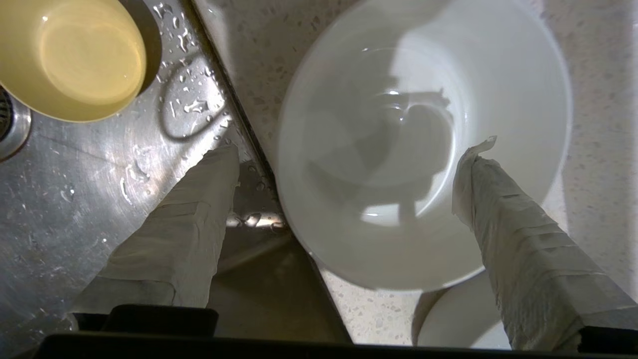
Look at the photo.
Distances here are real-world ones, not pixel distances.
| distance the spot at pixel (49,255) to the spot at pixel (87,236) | 5 cm |
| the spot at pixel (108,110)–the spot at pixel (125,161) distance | 6 cm |
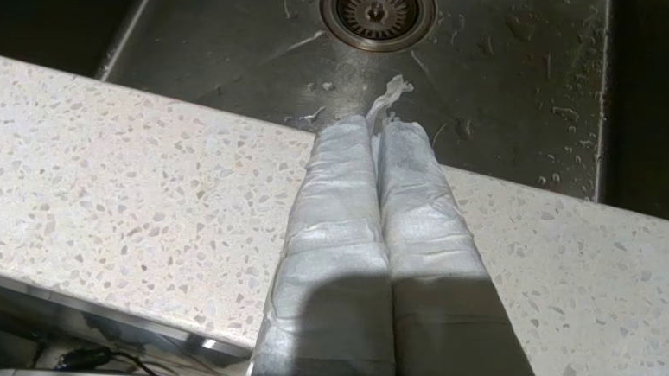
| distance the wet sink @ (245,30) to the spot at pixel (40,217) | 37 cm |
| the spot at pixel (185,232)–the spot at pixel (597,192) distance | 39 cm |
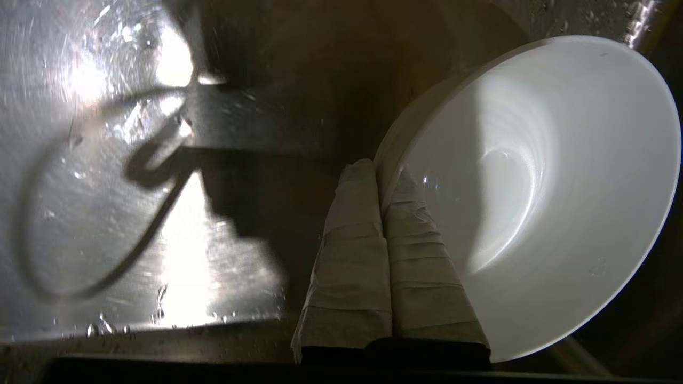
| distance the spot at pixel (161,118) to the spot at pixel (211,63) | 4 cm |
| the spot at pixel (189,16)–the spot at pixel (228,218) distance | 10 cm |
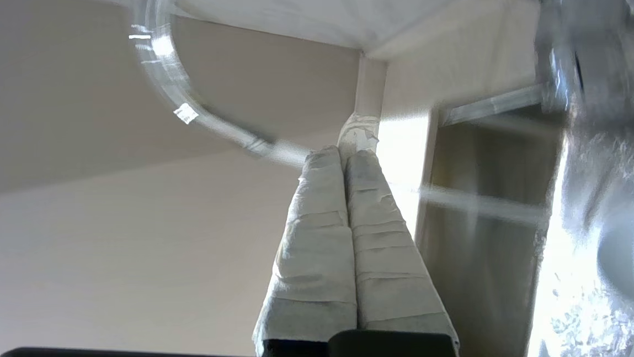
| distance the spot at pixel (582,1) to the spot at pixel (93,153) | 61 cm |
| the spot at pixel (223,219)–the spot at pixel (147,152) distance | 16 cm |
